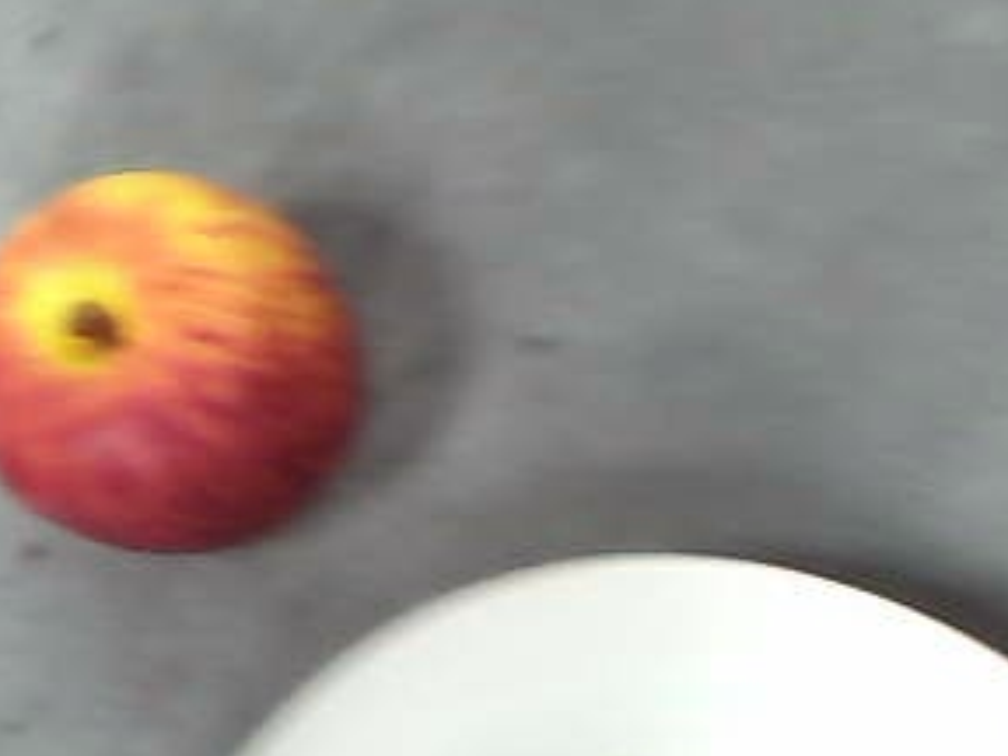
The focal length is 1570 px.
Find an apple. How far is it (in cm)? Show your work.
Location: (152, 337)
Opposite edges: (157, 173), (157, 547)
Apparent span = 547 - 173 = 374 px
Physical span ≈ 6.8 cm
Distance from the camera = focal length * physical span / apparent span = 1570 * 6.8 / 374 = 28.5 cm
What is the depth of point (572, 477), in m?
0.311
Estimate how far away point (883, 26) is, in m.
0.307
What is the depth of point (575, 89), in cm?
32.4
